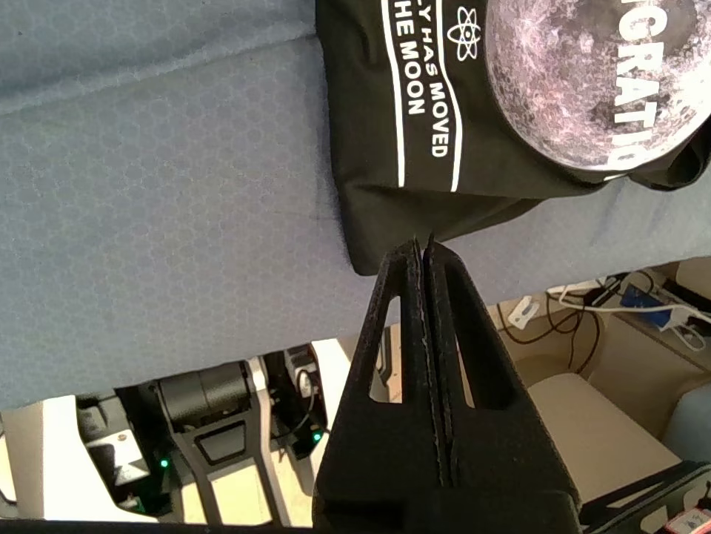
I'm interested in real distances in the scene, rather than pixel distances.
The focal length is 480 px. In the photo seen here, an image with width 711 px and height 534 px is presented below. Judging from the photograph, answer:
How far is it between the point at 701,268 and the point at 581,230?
3.428 ft

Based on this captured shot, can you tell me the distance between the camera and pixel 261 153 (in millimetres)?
223

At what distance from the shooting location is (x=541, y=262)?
349mm

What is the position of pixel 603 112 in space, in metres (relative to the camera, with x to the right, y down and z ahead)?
(0.118, -0.074, 0.220)

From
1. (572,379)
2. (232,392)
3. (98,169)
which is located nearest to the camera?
(98,169)

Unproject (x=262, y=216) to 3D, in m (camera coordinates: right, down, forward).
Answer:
(-0.045, -0.025, 0.238)

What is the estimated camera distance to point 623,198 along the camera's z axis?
1.108 feet

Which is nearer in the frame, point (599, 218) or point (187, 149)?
point (187, 149)

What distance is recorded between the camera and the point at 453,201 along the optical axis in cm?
25.8

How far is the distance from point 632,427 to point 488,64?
1102 mm

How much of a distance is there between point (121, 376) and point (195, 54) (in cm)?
17.4

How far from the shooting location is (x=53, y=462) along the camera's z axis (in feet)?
1.973

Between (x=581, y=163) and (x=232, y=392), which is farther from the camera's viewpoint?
(x=232, y=392)

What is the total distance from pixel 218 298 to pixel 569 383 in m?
1.141

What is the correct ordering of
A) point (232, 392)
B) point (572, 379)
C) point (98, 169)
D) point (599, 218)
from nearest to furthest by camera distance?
point (98, 169) → point (599, 218) → point (232, 392) → point (572, 379)

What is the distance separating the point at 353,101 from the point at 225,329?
5.57 inches

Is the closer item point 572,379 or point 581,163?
point 581,163

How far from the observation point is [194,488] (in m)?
0.751

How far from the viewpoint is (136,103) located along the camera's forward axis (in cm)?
19.3

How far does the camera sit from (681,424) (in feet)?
3.466

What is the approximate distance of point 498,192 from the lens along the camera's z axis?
25.0cm

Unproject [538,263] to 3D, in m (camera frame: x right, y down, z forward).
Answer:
(0.137, -0.003, 0.347)

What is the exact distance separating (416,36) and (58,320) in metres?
0.206
